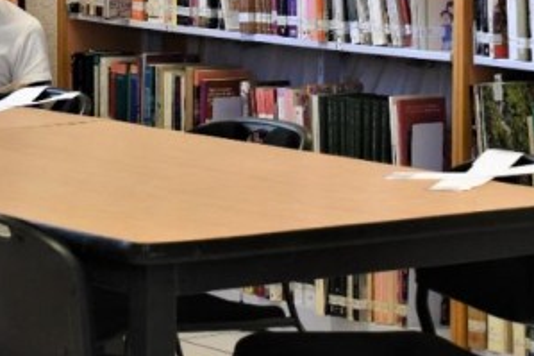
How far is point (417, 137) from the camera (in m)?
6.26
